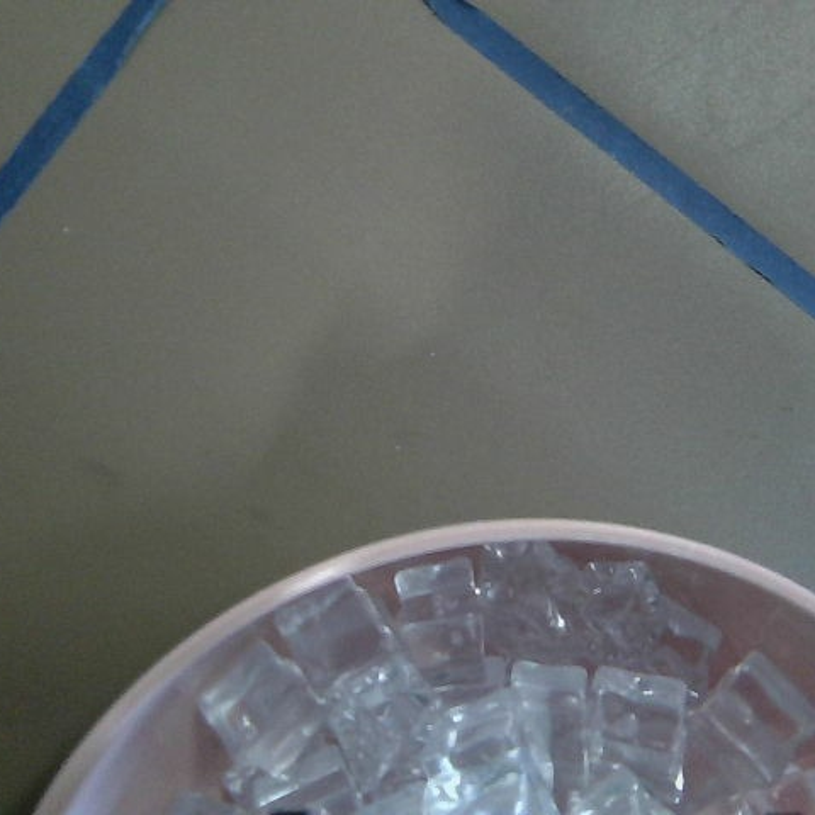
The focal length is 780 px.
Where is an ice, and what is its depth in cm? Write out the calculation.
Pixel: (262, 708)
Endpoints: (225, 673), (302, 750)
Span in the image = √((302 - 225)² + (750 - 673)²) = 109 px
Actual span ≈ 2.7 cm
Distance from the camera = focal length × actual span / span in the image = 780 × 2.7 / 109 = 19.3 cm
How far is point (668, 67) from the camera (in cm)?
23.7
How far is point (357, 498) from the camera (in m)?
0.237
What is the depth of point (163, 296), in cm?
23.1
